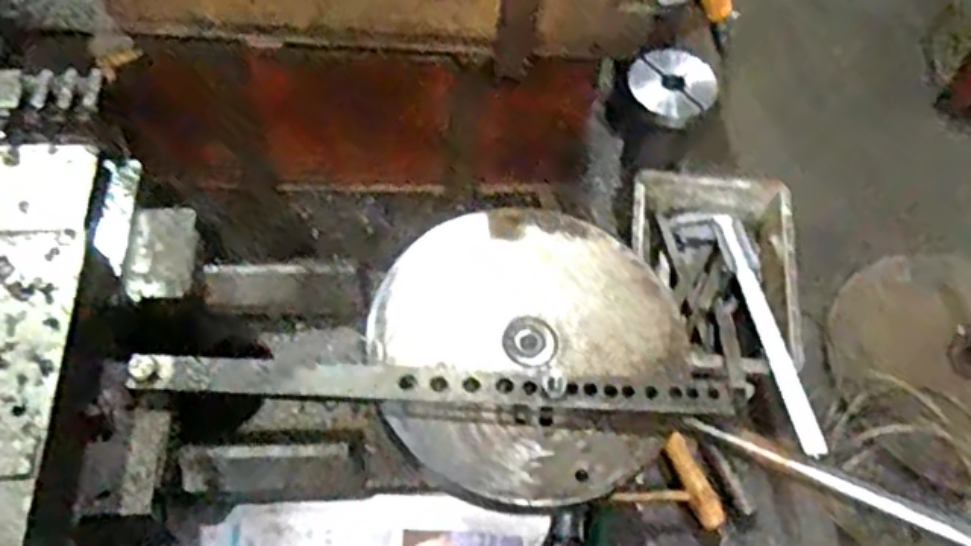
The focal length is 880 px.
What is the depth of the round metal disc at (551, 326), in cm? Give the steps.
Endpoints: (366, 348), (688, 348)
Actual span: about 19.1 cm
Apparent span = 688 - 366 = 322 px
Distance from the camera = focal length * actual span / apparent span = 880 * 19.1 / 322 = 52.2 cm
